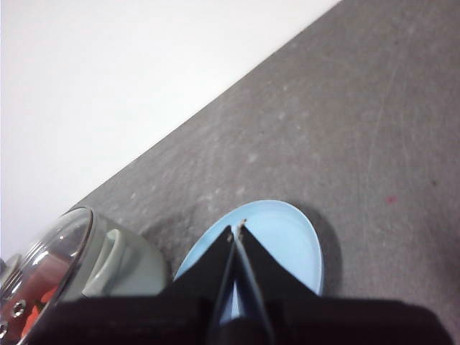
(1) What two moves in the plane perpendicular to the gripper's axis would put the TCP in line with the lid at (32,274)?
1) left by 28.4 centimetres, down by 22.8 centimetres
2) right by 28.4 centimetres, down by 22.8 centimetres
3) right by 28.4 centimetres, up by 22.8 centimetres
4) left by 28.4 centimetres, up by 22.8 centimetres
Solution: 1
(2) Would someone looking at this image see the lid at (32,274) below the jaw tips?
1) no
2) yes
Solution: 2
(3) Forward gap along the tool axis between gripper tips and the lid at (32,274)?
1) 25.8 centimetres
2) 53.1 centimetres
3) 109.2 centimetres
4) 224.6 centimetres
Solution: 1
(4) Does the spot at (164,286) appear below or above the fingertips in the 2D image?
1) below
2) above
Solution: 1
